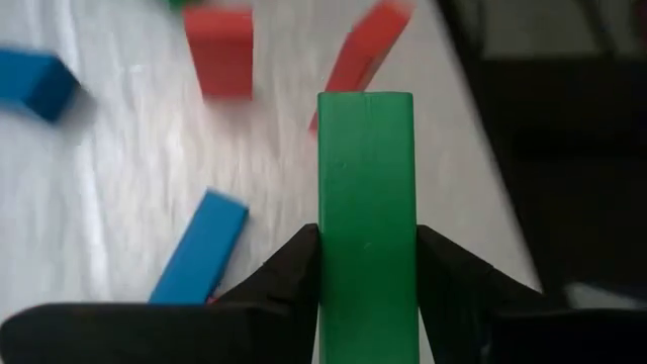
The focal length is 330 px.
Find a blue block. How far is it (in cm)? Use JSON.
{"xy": [194, 271], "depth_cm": 15.5}
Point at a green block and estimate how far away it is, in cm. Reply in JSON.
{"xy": [367, 168], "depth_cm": 9.8}
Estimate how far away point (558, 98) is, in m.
0.265
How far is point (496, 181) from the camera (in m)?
0.229
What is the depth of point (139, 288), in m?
0.166
